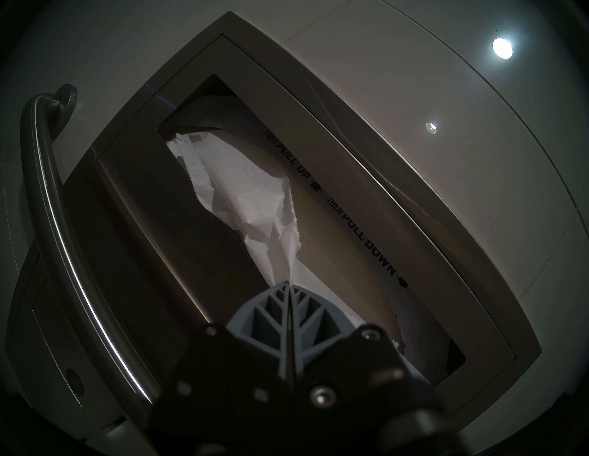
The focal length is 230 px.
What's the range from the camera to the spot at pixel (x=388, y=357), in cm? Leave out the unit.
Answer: 6.2
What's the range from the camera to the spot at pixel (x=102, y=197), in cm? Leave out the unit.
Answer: 20.2
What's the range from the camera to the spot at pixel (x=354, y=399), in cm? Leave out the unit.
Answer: 5.0
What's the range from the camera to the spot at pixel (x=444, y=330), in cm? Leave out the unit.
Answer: 15.0
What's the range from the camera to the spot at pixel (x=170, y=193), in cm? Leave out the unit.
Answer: 19.0
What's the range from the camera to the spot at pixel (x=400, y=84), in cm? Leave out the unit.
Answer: 16.9
